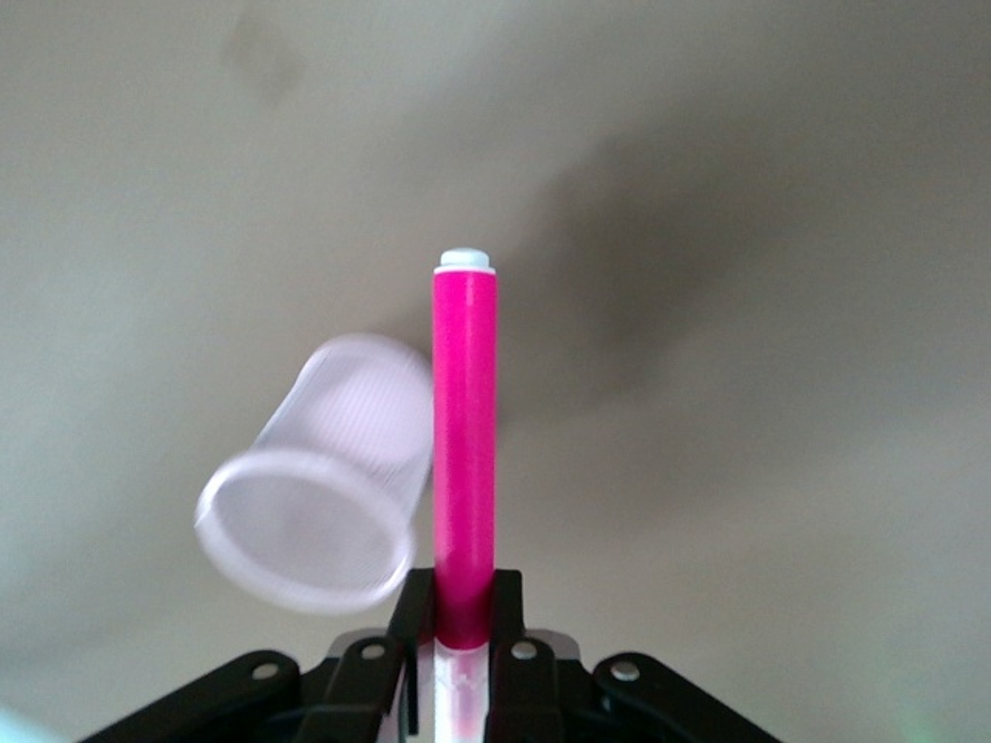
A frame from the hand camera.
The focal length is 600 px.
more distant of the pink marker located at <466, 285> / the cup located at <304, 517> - the cup
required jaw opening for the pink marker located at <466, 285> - 1.3 cm
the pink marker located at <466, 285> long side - 9.4 cm
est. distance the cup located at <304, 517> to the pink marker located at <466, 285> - 21.2 cm
